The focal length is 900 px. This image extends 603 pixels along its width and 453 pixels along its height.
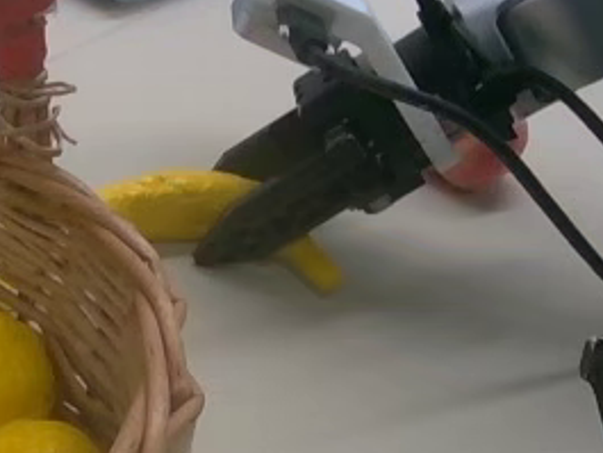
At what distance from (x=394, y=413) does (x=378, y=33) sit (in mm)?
143

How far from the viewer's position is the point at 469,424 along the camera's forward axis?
33.7 centimetres

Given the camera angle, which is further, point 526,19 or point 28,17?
point 526,19

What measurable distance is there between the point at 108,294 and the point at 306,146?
172 millimetres

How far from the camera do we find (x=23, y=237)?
0.829ft

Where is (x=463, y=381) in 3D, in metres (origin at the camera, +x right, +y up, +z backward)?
(0.062, -0.060, -0.357)

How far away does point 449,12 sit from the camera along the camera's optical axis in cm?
36.5

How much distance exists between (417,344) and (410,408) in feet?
0.12

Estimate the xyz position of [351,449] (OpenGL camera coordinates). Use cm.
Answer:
(1.7, -7.8, -31.5)

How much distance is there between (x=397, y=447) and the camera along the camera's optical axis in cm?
32.1

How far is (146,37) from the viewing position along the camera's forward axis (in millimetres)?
607

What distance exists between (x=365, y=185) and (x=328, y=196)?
0.049 feet

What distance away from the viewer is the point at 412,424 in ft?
1.09

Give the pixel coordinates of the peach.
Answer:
(488, 165)

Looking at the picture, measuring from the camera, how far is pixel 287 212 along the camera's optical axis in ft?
1.22

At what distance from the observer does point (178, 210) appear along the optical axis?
38.2 centimetres
